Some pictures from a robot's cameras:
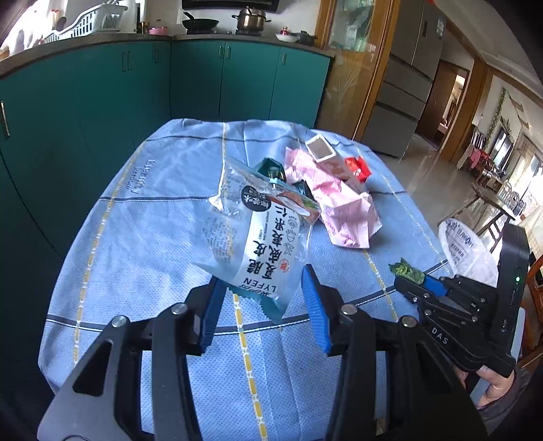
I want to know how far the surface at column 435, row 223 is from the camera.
116.5 cm
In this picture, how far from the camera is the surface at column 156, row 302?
15.5 cm
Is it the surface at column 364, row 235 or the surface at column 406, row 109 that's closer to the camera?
The surface at column 364, row 235
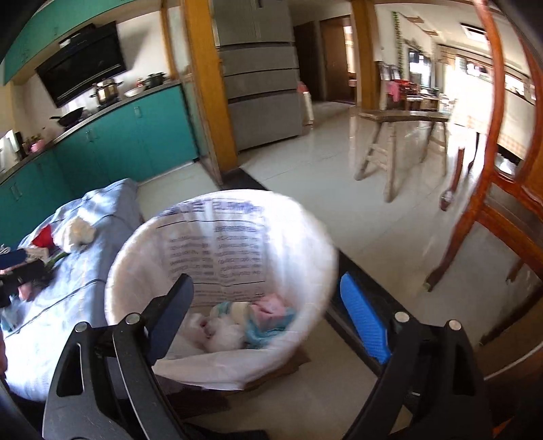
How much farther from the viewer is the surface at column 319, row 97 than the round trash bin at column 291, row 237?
388.1 cm
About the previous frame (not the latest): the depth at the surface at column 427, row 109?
309.5 cm
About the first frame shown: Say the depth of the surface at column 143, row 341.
6.4 cm
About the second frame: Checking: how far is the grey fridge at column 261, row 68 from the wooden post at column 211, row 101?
69.9 cm
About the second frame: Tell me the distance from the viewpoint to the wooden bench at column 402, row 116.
83.4 cm
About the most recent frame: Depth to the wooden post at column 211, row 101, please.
112.1 cm
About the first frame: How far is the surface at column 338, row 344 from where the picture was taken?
6.4 cm
